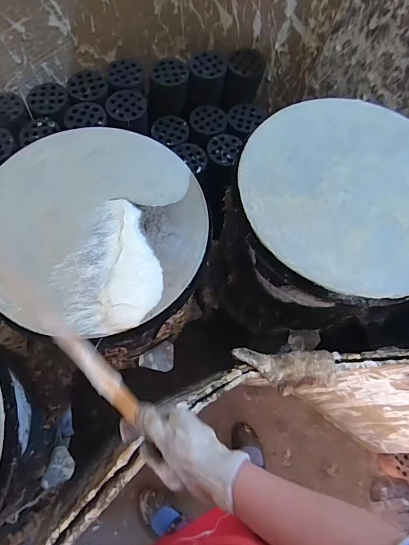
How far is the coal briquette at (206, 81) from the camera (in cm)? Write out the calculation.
Endpoints: (207, 51), (205, 105)
Physical span ≈ 14.1 cm
Apparent span = √((207 - 205)² + (105 - 51)²) = 54 px
Focal length ≈ 370 px
Distance from the camera = focal length · physical span / apparent span = 370 · 14.1 / 54 = 96.6 cm
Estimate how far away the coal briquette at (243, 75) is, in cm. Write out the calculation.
Endpoints: (238, 49), (228, 109)
Physical span ≈ 16.2 cm
Apparent span = √((238 - 228)² + (109 - 49)²) = 61 px
Distance from the camera = focal length · physical span / apparent span = 370 · 16.2 / 61 = 98.3 cm
